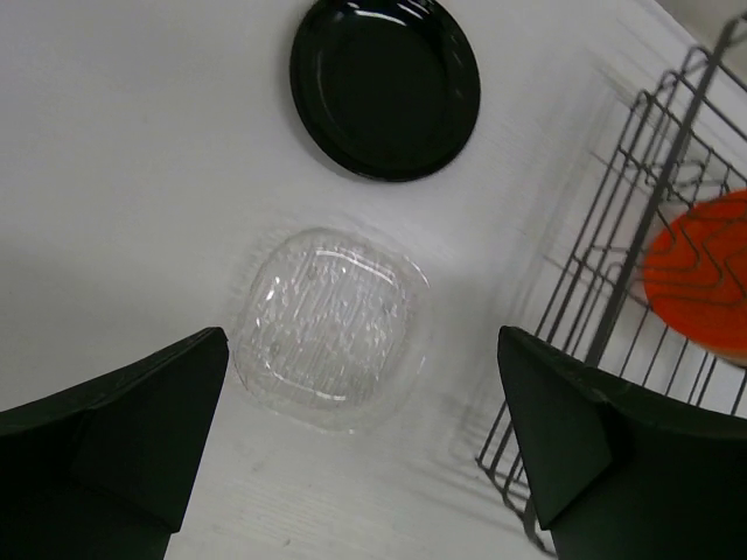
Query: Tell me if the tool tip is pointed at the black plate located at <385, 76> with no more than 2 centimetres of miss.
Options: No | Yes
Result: No
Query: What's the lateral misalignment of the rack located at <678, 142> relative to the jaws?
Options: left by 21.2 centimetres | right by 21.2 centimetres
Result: right by 21.2 centimetres
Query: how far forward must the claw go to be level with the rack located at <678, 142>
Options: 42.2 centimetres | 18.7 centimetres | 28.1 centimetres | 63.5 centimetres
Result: 18.7 centimetres
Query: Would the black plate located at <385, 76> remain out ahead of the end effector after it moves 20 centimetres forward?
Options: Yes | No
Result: Yes
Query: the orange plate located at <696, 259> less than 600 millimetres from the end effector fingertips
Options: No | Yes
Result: Yes
